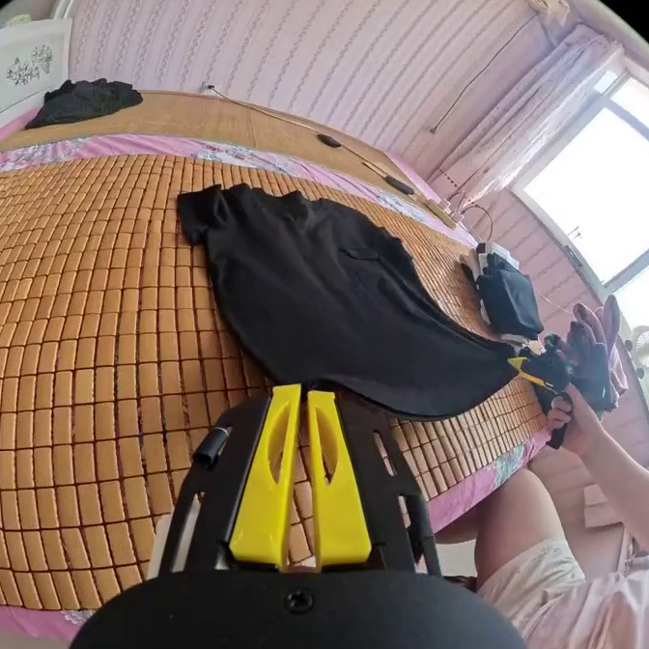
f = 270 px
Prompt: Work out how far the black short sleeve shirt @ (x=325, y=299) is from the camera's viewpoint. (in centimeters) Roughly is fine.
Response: 37

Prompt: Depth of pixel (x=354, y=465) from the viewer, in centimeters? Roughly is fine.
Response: 8

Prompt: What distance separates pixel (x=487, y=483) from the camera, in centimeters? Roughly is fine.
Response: 36

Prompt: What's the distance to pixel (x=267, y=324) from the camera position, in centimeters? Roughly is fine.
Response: 31

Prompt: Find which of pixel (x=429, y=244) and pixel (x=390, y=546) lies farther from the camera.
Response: pixel (x=429, y=244)

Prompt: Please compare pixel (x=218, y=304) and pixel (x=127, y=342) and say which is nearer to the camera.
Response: pixel (x=127, y=342)

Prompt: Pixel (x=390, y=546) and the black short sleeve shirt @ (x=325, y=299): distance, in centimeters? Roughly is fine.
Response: 33

